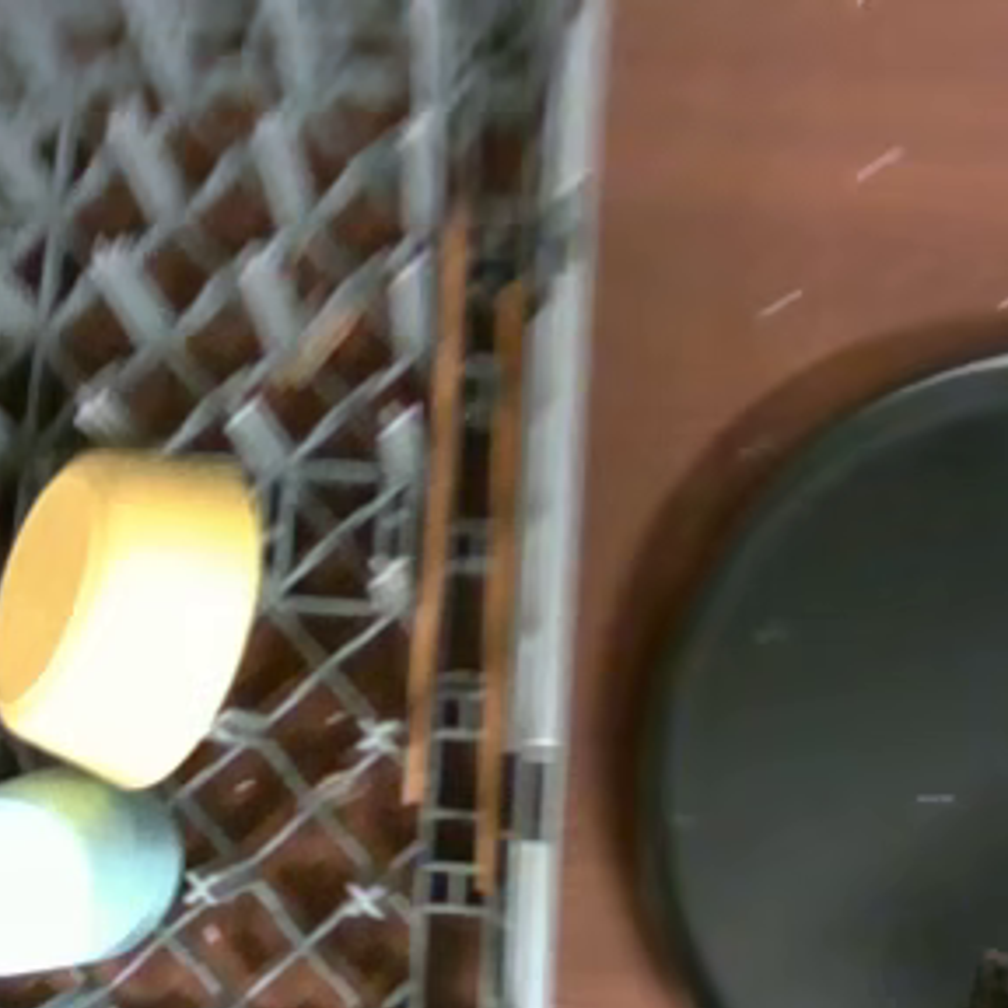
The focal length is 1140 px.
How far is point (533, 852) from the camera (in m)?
0.358
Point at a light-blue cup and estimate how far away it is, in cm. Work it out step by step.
Position in the image: (47, 869)
Edge pixels: (31, 776), (62, 963)
Size in the image = √((62 − 31)² + (963 − 776)²) = 190 px
True size ≈ 5.9 cm
Depth = focal length × true size ÷ size in the image = 1140 × 5.9 ÷ 190 = 35.4 cm
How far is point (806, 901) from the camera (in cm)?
44.5
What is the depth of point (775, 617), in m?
0.459
